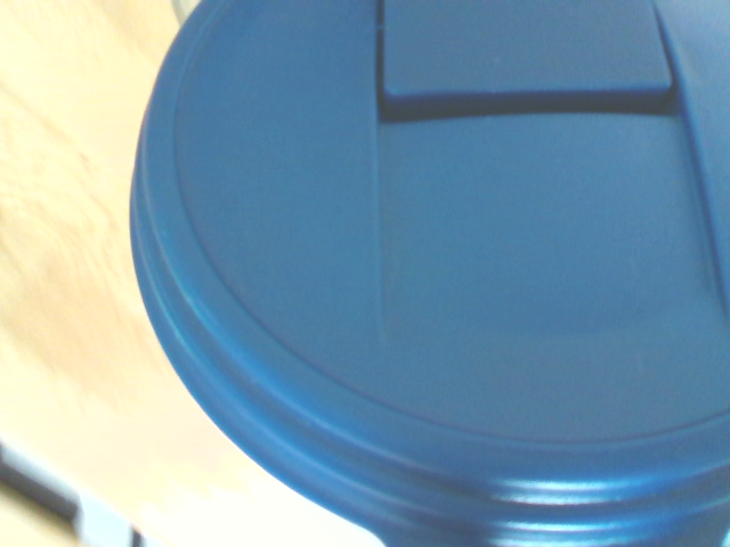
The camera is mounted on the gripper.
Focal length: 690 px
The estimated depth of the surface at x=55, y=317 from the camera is 13.8 inches.
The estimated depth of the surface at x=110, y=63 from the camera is 12.9 inches.
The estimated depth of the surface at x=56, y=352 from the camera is 13.9 inches.
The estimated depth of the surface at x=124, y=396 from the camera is 14.4 inches.
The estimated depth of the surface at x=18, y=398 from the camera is 14.1 inches.
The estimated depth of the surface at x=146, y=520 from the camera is 15.3 inches.
